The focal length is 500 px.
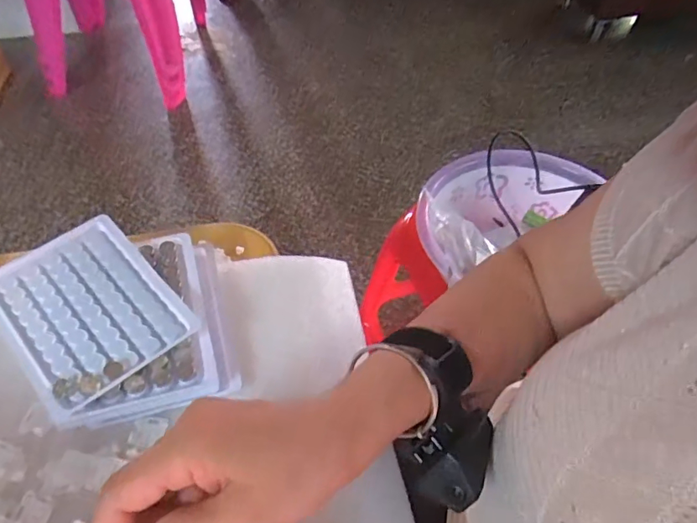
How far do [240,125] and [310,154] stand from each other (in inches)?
10.62

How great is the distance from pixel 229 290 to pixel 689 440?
0.968 ft

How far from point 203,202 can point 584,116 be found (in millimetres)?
1356

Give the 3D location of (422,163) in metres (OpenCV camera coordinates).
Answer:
(0.232, -0.308, 1.613)

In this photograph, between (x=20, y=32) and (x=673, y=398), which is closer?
(x=673, y=398)

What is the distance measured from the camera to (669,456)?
0.636 feet

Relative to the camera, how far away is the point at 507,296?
13.76 inches

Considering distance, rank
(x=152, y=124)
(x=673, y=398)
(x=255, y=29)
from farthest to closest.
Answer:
(x=255, y=29) → (x=152, y=124) → (x=673, y=398)

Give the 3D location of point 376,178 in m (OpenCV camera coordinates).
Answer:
(0.084, -0.253, 1.564)

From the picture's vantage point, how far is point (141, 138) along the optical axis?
1640 mm

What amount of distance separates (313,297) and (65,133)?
1.59 m

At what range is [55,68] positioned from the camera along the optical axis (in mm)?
1766

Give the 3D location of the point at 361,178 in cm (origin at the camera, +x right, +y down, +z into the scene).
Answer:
(4.0, -25.2, 155.7)

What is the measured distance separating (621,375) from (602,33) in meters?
2.38

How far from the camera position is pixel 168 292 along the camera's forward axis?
0.34m

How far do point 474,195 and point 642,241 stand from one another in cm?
53.8

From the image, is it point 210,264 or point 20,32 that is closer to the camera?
point 210,264

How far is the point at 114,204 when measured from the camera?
1.46 metres

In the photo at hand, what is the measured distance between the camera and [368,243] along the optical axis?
137.1 centimetres

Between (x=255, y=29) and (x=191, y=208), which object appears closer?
(x=191, y=208)

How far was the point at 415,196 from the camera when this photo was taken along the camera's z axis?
1.53 meters

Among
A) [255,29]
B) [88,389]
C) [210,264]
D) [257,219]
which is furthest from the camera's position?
[255,29]

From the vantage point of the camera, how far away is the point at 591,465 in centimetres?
21.7
